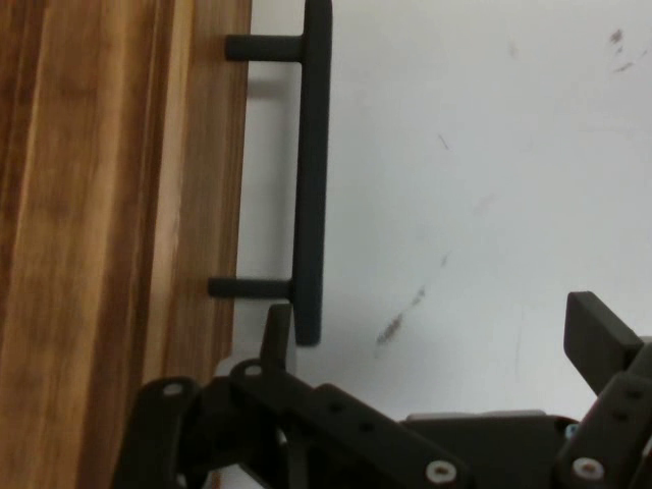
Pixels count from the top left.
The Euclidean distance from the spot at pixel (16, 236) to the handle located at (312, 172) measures 13.1 centimetres.
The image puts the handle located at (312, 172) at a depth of 29.8 centimetres.
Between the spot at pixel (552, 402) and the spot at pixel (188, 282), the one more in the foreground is the spot at pixel (188, 282).
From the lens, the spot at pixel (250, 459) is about 13.4 centimetres away.
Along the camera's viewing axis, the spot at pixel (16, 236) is 23.7 centimetres out.
